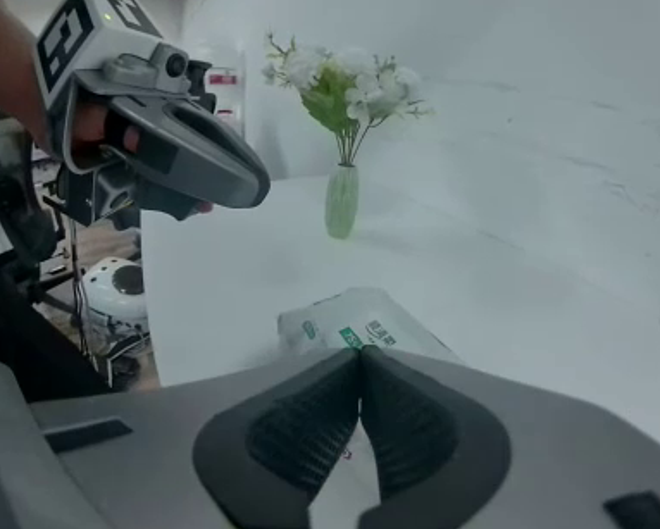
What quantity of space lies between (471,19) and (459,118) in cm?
23.8

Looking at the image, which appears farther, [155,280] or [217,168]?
[155,280]

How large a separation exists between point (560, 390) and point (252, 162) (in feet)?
1.250

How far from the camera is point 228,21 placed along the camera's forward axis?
4.997 ft

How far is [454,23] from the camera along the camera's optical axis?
404 mm

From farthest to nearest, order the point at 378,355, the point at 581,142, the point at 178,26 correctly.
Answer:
the point at 178,26 > the point at 581,142 > the point at 378,355

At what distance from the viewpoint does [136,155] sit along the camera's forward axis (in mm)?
127

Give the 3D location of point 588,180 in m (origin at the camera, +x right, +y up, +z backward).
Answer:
(0.474, 0.136, -0.329)

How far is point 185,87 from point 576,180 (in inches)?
24.02

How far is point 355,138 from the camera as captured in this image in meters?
0.393

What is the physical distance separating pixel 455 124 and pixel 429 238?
286mm

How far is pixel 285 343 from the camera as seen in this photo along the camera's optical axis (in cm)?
24.5

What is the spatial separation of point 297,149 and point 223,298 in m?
1.000

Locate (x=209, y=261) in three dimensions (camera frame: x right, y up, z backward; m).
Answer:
(-0.190, 0.002, -0.400)

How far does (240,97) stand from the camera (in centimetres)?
154.1

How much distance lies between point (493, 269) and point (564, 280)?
15.3cm

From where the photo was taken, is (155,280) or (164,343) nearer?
(164,343)

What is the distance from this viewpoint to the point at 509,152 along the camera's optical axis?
43.5 centimetres

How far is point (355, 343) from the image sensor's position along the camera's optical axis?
0.231 meters

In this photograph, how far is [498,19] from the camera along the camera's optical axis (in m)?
0.328

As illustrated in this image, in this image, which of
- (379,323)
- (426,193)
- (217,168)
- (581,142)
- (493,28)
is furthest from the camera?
(426,193)

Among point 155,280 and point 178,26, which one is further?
point 178,26

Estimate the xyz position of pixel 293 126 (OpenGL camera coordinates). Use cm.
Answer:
(-18.4, 64.5, -112.2)
